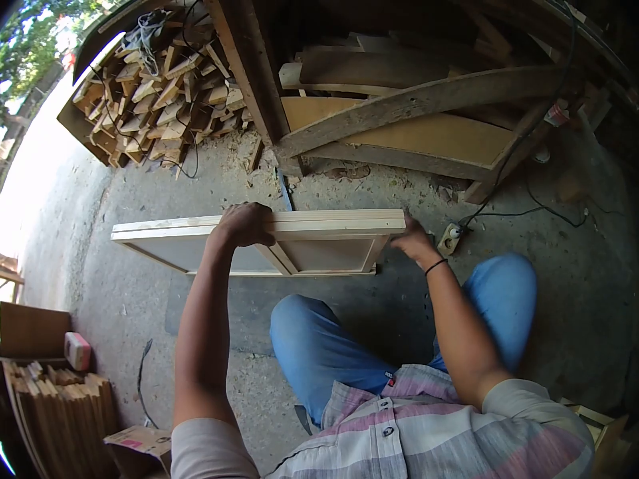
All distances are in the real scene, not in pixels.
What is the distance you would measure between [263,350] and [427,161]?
0.794 metres

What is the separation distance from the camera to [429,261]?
0.429 metres

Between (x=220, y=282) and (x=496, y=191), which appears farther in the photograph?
(x=496, y=191)

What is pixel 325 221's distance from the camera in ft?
1.426

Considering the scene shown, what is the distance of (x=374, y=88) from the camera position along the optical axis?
1.783 ft

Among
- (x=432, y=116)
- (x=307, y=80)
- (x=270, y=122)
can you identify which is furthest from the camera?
(x=270, y=122)

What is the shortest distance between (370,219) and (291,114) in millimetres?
381

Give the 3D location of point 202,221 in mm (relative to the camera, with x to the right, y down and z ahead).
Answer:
(-232, -37, 455)

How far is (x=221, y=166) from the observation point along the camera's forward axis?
3.239 feet

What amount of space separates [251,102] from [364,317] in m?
0.689

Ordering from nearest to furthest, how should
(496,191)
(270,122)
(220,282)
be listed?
(220,282), (270,122), (496,191)

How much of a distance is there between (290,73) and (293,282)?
65.1 cm

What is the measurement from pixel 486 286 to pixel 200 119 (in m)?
1.155

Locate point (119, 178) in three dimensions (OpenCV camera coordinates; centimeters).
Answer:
(-113.2, -34.9, 104.0)

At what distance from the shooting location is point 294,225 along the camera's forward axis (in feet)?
1.408

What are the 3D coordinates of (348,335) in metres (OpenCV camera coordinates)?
(0.065, 0.216, 0.529)

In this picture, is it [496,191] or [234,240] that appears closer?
[234,240]

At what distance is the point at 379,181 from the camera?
2.955ft

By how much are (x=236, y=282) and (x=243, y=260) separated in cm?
8.9

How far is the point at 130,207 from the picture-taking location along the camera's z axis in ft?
3.197

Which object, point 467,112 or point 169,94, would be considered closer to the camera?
point 467,112

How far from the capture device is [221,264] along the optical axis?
34.0 cm

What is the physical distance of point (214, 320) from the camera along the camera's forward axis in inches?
12.16
